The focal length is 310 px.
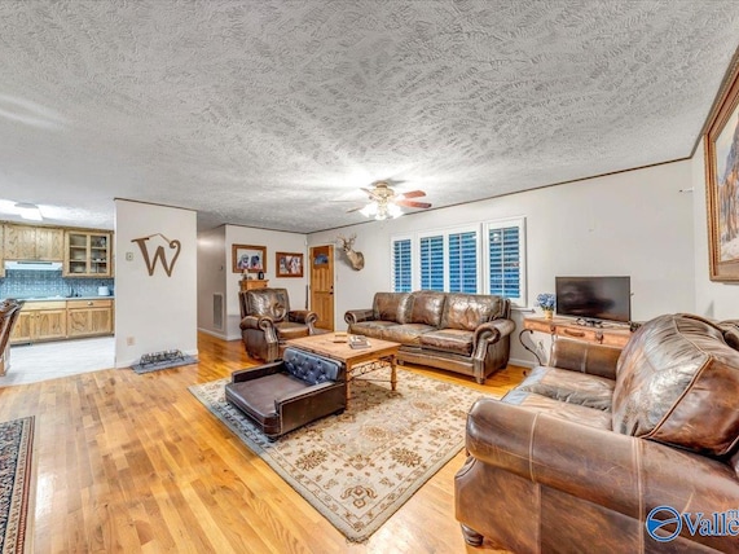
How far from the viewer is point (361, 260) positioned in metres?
6.35

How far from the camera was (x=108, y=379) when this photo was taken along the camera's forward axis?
3.78 m

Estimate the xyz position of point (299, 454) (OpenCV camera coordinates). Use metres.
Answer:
(-0.50, 1.26, 2.17)

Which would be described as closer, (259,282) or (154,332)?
(154,332)

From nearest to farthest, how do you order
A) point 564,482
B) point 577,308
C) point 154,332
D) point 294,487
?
point 564,482
point 294,487
point 577,308
point 154,332

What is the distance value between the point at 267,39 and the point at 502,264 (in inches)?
157

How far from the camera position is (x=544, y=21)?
1.38 meters

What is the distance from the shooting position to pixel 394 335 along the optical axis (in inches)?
175

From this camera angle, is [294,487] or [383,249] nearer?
[294,487]

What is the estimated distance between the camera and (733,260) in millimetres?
1970

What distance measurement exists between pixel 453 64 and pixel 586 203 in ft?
9.94

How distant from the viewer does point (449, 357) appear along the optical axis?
152 inches

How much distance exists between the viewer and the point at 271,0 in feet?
4.07

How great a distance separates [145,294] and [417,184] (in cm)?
421

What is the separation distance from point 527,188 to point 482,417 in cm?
367

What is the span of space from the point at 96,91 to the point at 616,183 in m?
4.77

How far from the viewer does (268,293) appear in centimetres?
540

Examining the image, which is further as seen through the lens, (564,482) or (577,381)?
(577,381)

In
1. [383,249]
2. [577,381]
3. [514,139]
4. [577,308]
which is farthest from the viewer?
[383,249]

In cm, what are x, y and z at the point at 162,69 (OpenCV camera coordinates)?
(-112, -112, 164)

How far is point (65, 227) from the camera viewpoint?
6319 mm

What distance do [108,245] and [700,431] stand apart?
9231mm

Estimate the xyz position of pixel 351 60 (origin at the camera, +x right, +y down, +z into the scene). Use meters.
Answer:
(-0.09, -1.13, 1.60)
